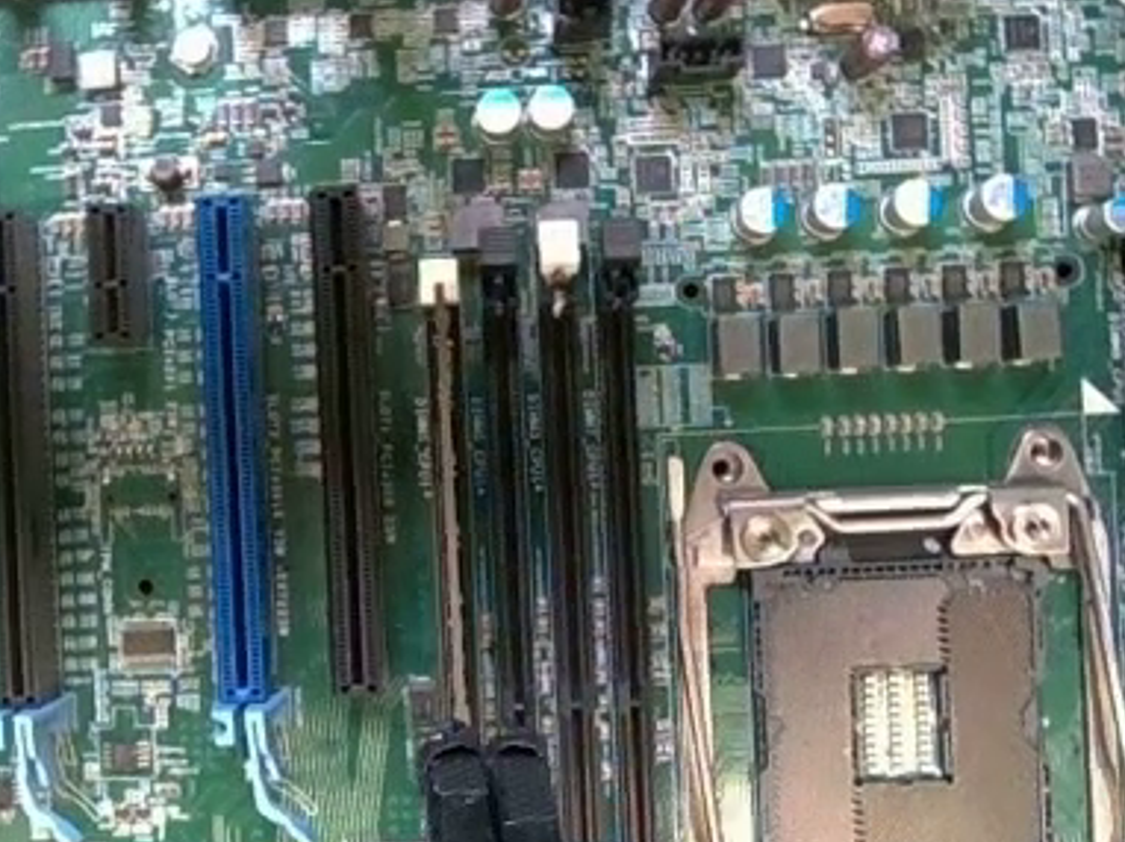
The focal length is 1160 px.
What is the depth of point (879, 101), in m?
0.207
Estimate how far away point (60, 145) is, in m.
0.217
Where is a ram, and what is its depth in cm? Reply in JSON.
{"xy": [452, 499], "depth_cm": 20.7}
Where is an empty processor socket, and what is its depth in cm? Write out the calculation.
Position in the image: (896, 708)
Edges: (766, 734), (1033, 724)
Span in pixels = √((1033 - 766)² + (734 - 724)²) = 267 px
Real span ≈ 4.7 cm
Depth = focal length × real span / span in pixels = 1160 × 4.7 / 267 = 20.4 cm
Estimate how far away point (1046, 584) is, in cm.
20.3
